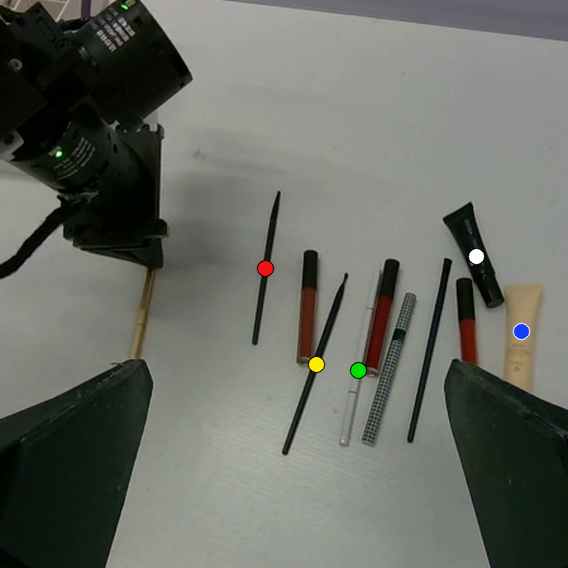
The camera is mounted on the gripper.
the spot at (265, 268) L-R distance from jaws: 0.027 meters left
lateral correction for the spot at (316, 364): Right
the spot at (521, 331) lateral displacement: 0.174 meters right
